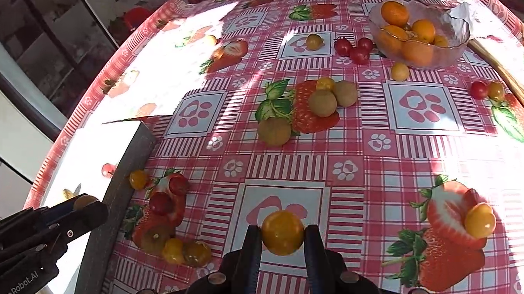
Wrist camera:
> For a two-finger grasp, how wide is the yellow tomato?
Maybe 2 centimetres.
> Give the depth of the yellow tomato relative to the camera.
Looks like 11 centimetres.
